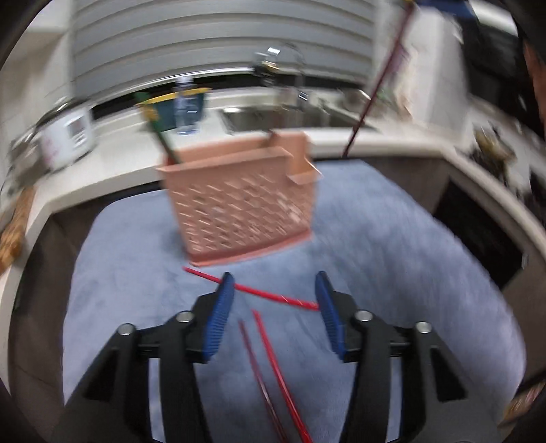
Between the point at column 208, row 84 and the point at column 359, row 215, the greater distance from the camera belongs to the point at column 208, row 84.
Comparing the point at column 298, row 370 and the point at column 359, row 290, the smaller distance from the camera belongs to the point at column 298, row 370.
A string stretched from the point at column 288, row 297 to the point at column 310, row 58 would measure 114.1 centimetres.
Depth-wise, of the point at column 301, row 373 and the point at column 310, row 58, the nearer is the point at column 301, row 373.
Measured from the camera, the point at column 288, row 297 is 23.2 centimetres away.
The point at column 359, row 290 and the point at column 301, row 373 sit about 12.2 centimetres from each other.
